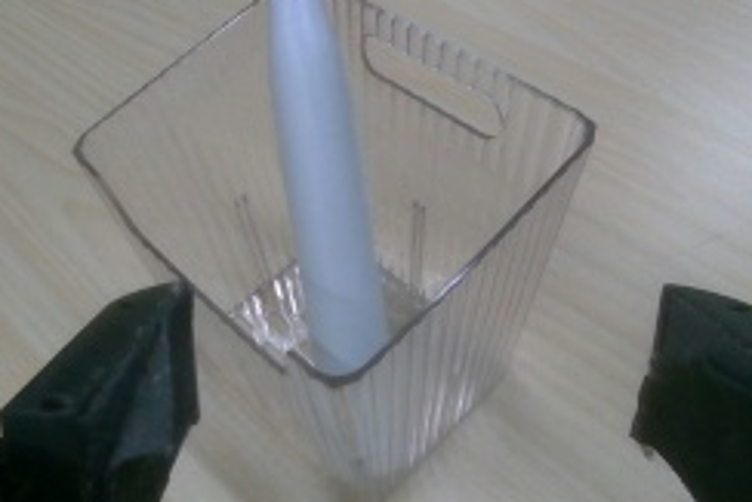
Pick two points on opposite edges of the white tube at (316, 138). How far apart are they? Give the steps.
Physical size ≈ 2.3 cm
Edge pixels: (277, 145), (353, 132)
Apparent size = √((353 − 277)² + (145 − 132)²) = 77 px
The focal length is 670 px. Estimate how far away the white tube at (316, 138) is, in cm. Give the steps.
Depth = focal length × physical size / apparent size = 670 × 2.3 / 77 = 20.0 cm
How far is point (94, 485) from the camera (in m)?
0.07
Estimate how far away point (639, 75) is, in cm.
35.2
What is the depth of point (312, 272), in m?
0.20
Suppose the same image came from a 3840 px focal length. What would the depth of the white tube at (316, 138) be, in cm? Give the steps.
Depth = focal length × physical size / apparent size = 3840 × 2.3 / 77 = 114.7 cm
